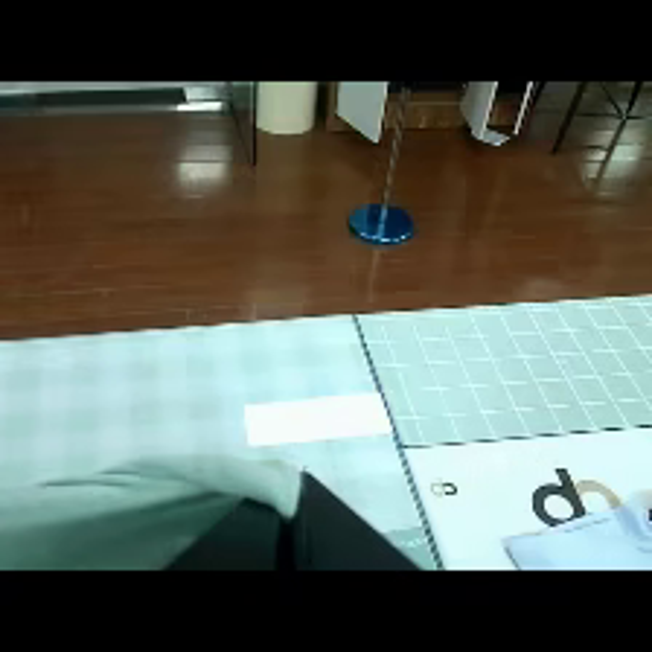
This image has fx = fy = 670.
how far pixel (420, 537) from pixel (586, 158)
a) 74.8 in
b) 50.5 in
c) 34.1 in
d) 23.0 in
b) 50.5 in
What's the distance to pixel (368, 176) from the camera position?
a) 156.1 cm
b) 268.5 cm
a) 156.1 cm
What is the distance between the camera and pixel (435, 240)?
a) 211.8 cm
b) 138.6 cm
b) 138.6 cm
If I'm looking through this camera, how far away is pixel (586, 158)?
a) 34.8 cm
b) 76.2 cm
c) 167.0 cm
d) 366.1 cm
c) 167.0 cm
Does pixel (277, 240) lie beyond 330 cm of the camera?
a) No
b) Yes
a) No
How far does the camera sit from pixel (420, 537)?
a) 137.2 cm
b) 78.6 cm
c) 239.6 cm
b) 78.6 cm
